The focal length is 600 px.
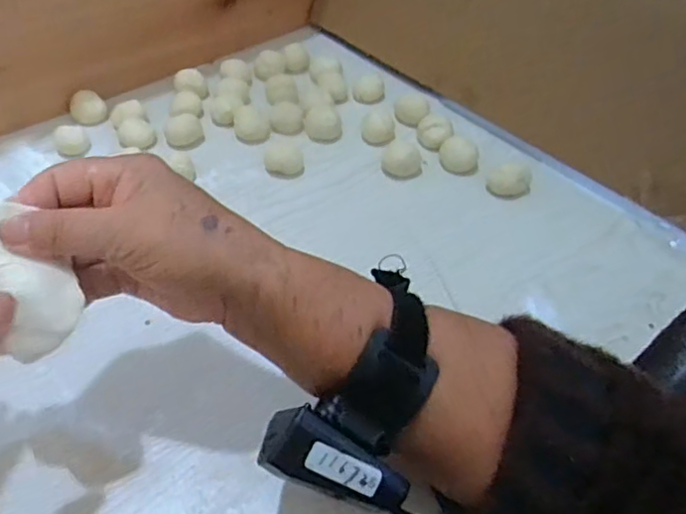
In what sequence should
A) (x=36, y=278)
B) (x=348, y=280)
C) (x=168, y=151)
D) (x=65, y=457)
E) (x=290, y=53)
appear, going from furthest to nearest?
1. (x=290, y=53)
2. (x=168, y=151)
3. (x=65, y=457)
4. (x=348, y=280)
5. (x=36, y=278)

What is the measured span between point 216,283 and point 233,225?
0.092 ft

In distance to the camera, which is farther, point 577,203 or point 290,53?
point 290,53

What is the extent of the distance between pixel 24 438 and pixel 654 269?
441 mm

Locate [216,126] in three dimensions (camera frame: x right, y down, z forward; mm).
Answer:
(-115, -119, 541)

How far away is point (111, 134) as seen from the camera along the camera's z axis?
519 mm

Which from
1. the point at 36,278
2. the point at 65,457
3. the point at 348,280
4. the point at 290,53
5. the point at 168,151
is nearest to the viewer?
the point at 36,278

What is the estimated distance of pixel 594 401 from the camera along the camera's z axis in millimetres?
296

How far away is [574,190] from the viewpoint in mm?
516

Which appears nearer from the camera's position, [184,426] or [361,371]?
[361,371]

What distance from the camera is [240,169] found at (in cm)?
51.2

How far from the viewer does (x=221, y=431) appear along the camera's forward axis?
14.21 inches

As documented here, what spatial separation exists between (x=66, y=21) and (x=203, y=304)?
0.342 meters

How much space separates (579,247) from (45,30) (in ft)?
1.531

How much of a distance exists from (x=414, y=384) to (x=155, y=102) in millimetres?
393

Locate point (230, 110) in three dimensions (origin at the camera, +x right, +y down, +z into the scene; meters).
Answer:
(-0.101, -0.131, 0.531)

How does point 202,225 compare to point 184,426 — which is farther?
point 184,426

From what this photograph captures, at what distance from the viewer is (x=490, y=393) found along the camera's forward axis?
296 mm

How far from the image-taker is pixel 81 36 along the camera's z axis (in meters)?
0.511

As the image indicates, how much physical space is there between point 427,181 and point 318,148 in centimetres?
9.9

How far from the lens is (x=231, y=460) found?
13.79 inches

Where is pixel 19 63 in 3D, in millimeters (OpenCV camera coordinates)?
(-270, -162, 486)

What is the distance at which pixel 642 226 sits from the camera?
48.8 cm
